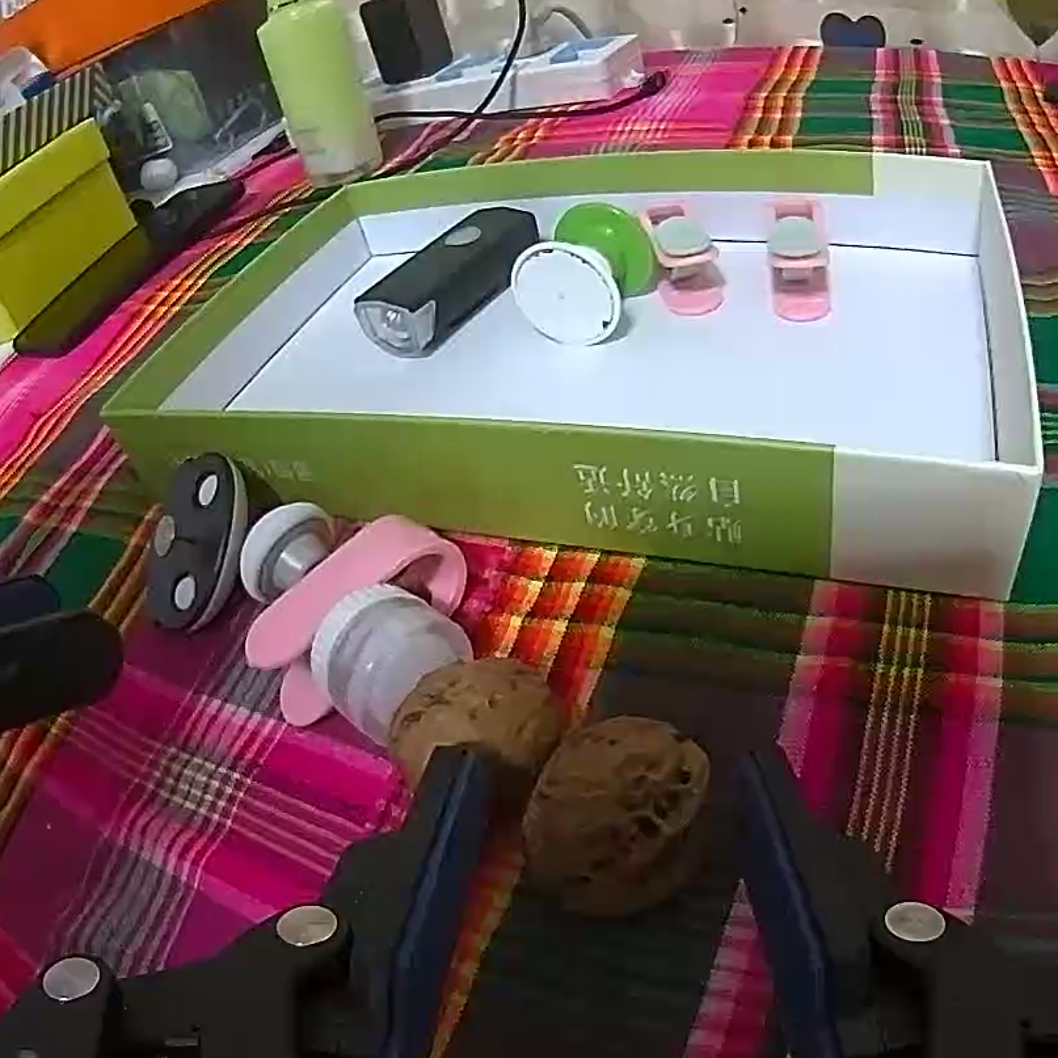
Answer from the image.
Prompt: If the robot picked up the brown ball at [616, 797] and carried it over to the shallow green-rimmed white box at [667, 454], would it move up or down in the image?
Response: up

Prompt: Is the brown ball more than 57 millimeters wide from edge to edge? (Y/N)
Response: N.

